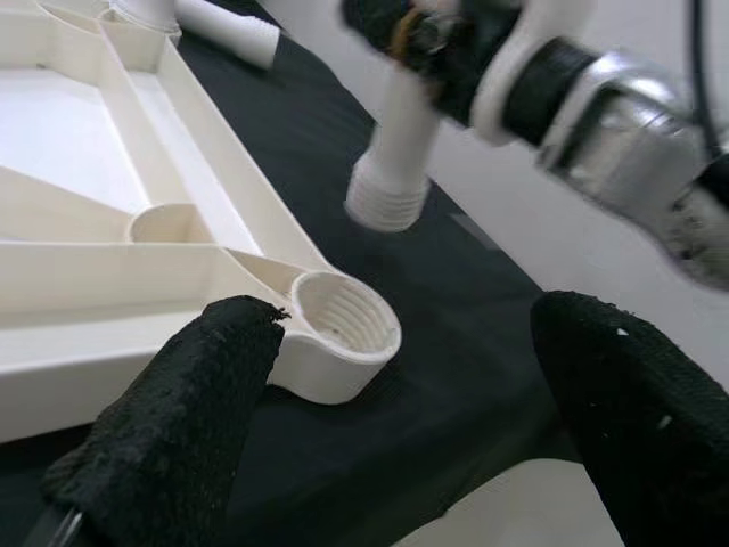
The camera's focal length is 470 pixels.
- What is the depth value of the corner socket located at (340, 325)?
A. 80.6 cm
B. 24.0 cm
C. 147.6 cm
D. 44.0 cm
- B. 24.0 cm
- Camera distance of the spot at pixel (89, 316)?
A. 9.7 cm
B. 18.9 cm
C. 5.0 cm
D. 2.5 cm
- B. 18.9 cm
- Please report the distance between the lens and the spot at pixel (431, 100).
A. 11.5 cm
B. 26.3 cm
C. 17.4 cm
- B. 26.3 cm
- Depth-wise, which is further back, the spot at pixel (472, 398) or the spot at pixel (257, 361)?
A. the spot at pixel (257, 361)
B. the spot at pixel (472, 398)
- B. the spot at pixel (472, 398)
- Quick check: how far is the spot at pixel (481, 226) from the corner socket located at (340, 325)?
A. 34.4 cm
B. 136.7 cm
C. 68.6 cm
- A. 34.4 cm
